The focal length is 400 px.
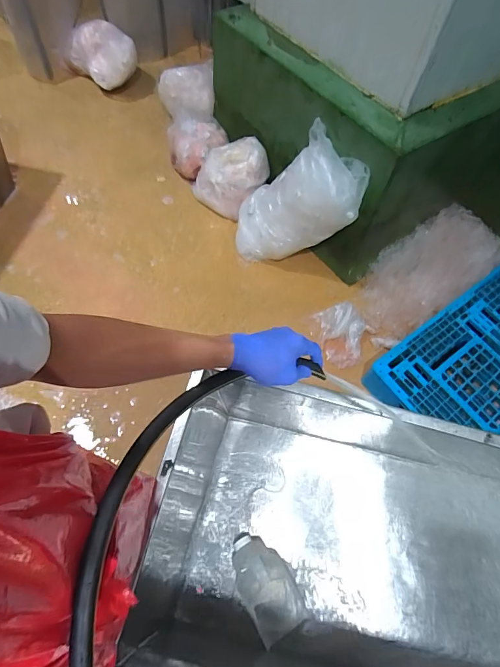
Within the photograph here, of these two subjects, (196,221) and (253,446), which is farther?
(196,221)

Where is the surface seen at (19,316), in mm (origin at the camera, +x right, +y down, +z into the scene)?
(-203, -16, 359)

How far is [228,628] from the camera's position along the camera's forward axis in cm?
116.9

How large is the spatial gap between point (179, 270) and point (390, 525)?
1.310 meters

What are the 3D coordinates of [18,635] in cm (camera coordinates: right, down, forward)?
(-16.4, 21.3, 30.0)

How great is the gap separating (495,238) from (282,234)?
103.6 cm

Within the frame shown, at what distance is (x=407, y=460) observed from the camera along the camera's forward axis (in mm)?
1347

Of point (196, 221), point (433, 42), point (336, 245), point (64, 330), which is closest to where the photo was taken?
point (64, 330)

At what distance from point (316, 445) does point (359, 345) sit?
491 mm

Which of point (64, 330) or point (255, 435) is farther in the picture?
point (255, 435)

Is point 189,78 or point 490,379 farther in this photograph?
point 189,78

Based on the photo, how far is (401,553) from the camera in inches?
49.49

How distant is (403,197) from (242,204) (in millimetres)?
700

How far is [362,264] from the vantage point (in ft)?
6.094

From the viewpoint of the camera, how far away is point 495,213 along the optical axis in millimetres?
1820

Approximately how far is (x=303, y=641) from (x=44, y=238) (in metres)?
1.830

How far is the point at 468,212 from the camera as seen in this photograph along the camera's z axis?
6.174ft

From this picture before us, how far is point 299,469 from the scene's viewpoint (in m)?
1.382

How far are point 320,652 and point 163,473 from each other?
0.748 m

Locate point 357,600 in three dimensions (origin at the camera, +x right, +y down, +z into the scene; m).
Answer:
(0.317, 0.779, 1.222)

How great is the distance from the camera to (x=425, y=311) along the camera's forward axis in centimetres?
178.2

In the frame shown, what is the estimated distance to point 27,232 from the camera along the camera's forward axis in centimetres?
187.6

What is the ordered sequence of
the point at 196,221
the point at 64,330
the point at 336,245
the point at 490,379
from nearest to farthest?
the point at 64,330 → the point at 490,379 → the point at 336,245 → the point at 196,221
